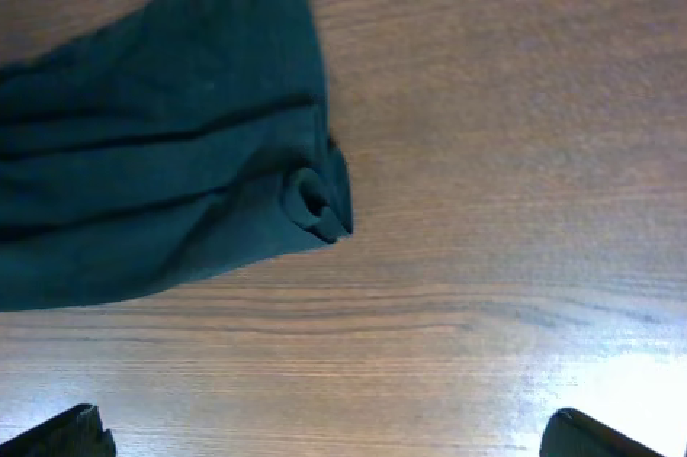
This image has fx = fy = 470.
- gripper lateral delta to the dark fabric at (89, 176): left: 15.2 cm
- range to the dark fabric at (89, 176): 29.8 cm
